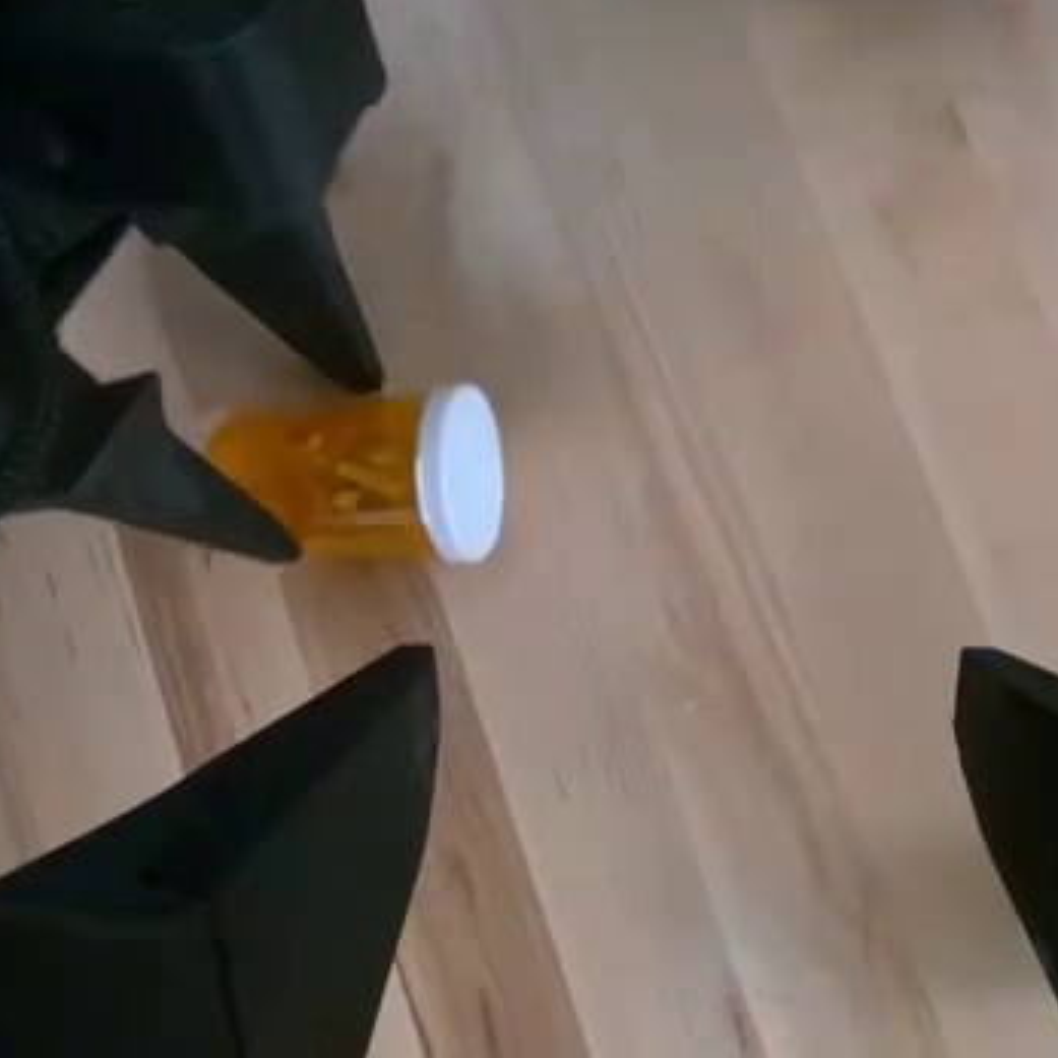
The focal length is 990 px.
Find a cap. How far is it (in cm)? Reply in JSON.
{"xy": [461, 461], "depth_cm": 25.0}
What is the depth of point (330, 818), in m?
0.075
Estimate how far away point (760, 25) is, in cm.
27.9
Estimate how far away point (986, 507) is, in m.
0.258
